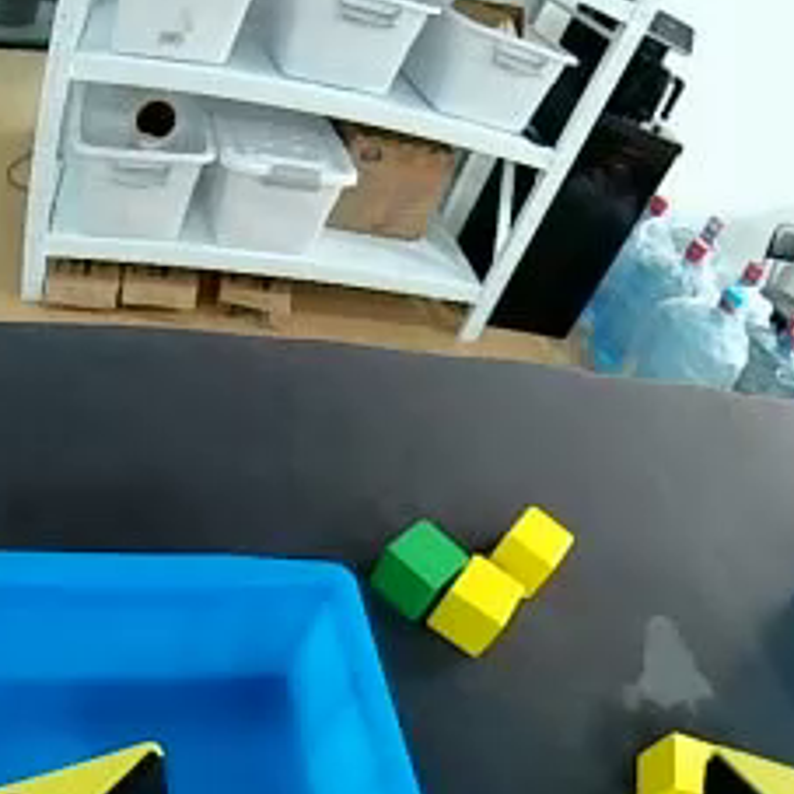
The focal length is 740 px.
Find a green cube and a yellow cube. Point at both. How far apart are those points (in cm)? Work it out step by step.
Green cube: at (417, 564), depth ≈ 33.6 cm
Yellow cube: at (480, 599), depth ≈ 33.5 cm
Difference across the image ≈ 3.3 cm
Depth difference = 33.6 − 33.5 = 0.1 cm
Straight-line distance = √(difference across the image² + depth difference²) = √(3.3² + 0.1²) = 3.3 cm
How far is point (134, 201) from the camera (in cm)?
134.6
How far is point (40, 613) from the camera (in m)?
0.221
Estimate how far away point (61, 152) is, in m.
1.257
